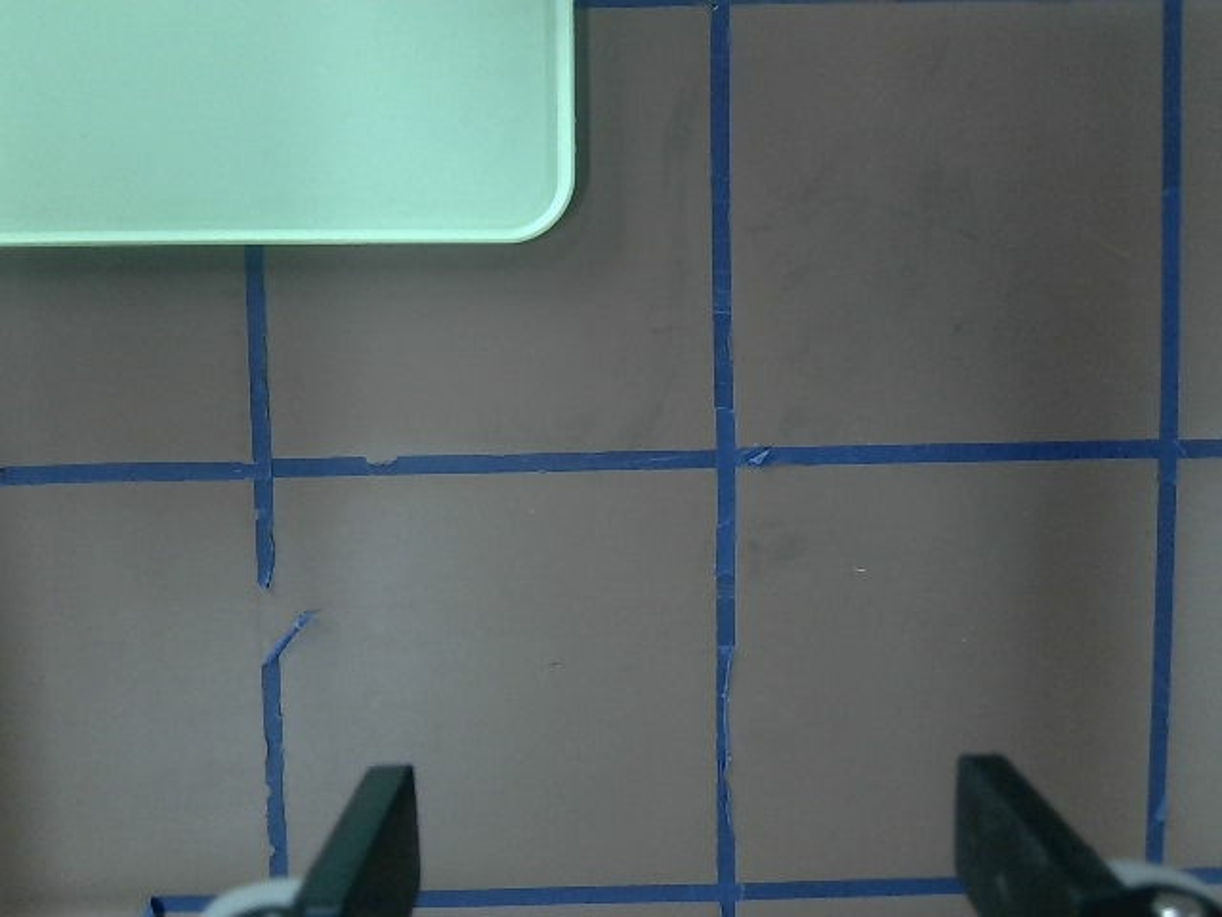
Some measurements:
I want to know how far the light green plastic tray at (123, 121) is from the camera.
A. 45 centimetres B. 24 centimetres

A. 45 centimetres

